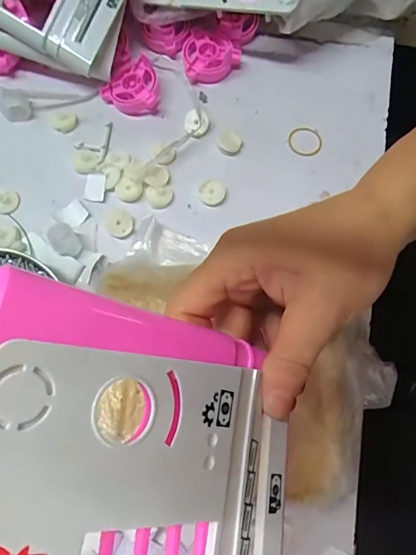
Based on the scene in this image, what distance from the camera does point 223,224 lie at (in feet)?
1.126

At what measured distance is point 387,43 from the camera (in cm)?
39.4

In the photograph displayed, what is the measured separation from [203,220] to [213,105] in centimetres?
11.9

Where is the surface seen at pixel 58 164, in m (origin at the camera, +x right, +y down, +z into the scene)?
(-0.136, -0.102, 0.357)

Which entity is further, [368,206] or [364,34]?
[364,34]

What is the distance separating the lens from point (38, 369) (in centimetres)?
11.8

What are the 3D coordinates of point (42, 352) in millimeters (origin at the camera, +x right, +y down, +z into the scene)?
(-50, 23, 119)

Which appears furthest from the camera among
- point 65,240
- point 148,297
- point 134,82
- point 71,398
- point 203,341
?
point 134,82

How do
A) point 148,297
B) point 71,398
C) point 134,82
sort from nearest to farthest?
point 71,398
point 148,297
point 134,82

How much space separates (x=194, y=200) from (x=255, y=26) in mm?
193

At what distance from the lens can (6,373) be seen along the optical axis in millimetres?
112

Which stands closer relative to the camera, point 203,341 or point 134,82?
point 203,341

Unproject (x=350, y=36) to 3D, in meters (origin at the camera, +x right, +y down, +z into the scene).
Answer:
(0.143, -0.241, 0.394)

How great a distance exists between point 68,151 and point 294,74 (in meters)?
0.230

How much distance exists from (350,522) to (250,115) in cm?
34.7

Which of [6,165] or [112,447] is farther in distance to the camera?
[6,165]

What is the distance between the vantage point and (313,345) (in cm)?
17.7

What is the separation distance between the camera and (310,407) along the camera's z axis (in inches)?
10.23

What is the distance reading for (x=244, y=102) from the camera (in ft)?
1.241

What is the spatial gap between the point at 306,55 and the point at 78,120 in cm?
23.3

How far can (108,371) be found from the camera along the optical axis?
0.133 metres

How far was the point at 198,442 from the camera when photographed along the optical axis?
0.502 ft

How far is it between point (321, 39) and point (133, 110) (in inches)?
7.99
